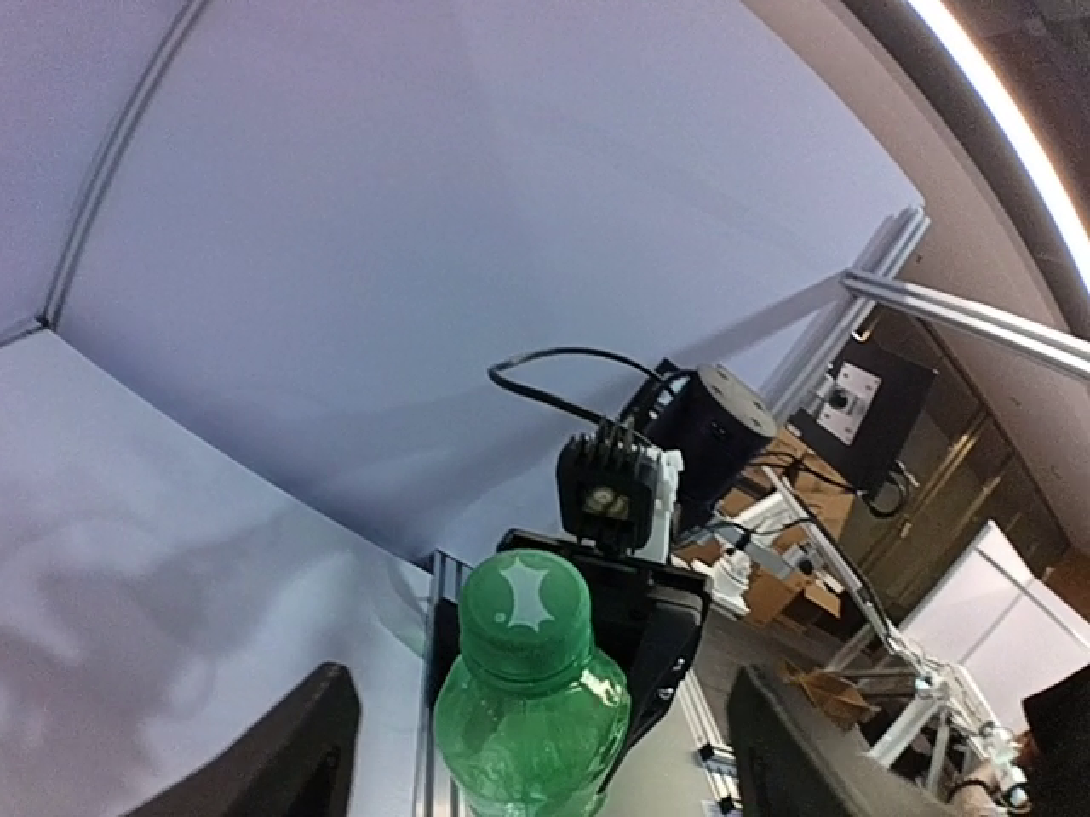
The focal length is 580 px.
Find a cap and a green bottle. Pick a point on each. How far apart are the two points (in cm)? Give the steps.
Cap: at (523, 603), depth ≈ 11.7 cm
Green bottle: at (532, 707), depth ≈ 12.4 cm
Offset across the image ≈ 3.0 cm
Depth offset = 12.4 - 11.7 = 0.7 cm
Straight-line distance = √(offset across the image² + depth offset²) = √(3.0² + 0.7²) = 3.1 cm
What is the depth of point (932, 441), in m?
3.92
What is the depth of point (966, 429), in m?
3.91
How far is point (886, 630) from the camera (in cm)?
73.3
